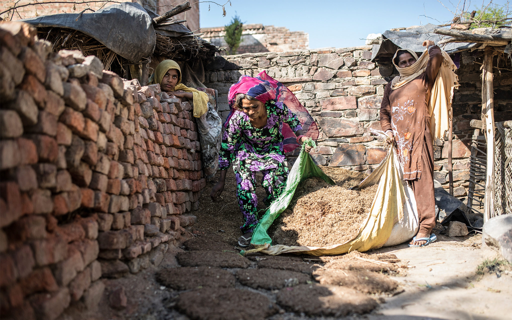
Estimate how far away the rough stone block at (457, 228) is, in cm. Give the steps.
Edges: (446, 231), (468, 231)
Physical span ≈ 23.0 cm
Span in pixels = 468 − 446 = 22 px
Focal length ≈ 360 px
Distance = focal length × physical span / span in pixels = 360 × 23.0 / 22 = 376.4 cm
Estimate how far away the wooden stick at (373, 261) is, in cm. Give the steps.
Edges: (355, 258), (388, 264)
Physical span ≈ 27.0 cm
Span in pixels = √((388 − 355)² + (264 − 258)²) = 34 px
Distance = focal length × physical span / span in pixels = 360 × 27.0 / 34 = 285.9 cm
